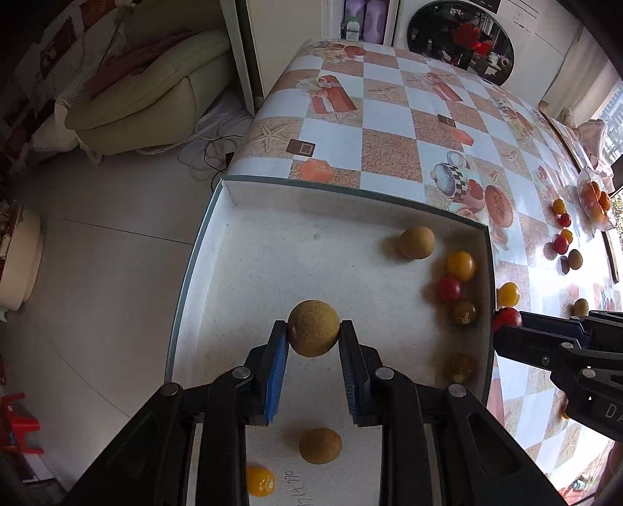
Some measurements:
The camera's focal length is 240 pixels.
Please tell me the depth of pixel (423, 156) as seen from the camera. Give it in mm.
216mm.
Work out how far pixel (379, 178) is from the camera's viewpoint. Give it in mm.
206mm.
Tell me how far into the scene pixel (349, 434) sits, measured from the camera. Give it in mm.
134mm.
